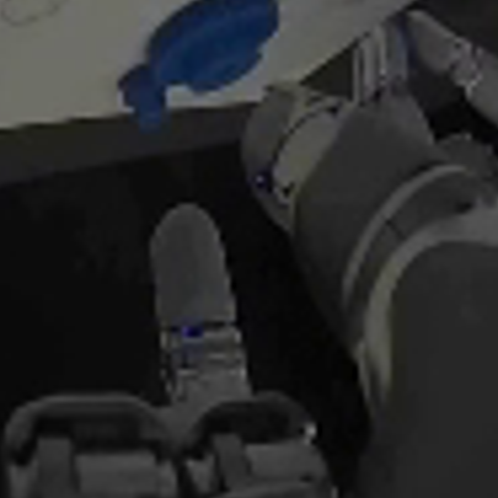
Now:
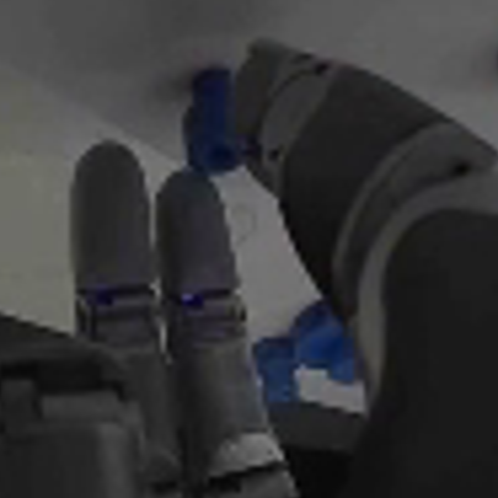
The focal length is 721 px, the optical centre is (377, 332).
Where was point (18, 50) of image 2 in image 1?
out of view
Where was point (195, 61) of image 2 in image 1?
out of view
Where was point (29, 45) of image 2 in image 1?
out of view
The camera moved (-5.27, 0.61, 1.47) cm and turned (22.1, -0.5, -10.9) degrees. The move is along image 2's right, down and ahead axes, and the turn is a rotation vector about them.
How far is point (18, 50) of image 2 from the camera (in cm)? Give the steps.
In image 1: out of view, so can't triangulate
Estimated depth ~ 12.1 cm
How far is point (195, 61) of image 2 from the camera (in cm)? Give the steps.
In image 1: out of view, so can't triangulate
Estimated depth ~ 13.8 cm
